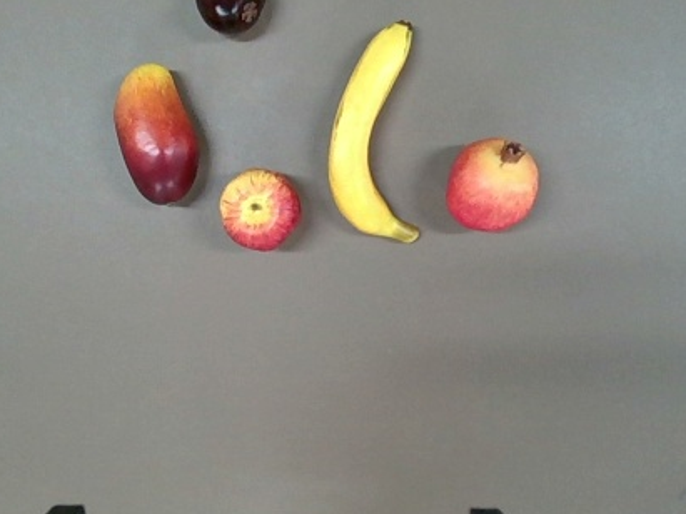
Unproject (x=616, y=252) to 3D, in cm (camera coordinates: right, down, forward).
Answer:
(25.5, -0.3, 61.5)

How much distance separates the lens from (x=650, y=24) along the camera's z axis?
0.59 metres

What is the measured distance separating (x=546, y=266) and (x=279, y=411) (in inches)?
11.60

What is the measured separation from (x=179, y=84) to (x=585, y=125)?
1.226 ft

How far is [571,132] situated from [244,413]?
410 mm

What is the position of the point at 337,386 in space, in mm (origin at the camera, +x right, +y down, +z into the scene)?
(-5, 129, 636)

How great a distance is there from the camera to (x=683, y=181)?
1.990ft

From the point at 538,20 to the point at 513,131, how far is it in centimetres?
9.7

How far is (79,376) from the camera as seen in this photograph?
0.64 m

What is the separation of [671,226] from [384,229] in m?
0.27

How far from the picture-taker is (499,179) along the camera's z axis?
538mm

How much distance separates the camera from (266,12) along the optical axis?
1.958 feet

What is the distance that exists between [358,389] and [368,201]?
0.620 ft

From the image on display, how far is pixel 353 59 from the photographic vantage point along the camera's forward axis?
1.969ft

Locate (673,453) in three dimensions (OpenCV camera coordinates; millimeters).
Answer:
(326, 194, 637)

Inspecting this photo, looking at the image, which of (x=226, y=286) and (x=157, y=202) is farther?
(x=226, y=286)

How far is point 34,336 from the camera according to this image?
63.4cm

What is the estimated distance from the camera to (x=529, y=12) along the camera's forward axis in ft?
1.94

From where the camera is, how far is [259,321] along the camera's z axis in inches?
24.79

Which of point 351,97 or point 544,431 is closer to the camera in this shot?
point 351,97

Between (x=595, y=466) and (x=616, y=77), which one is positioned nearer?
(x=616, y=77)
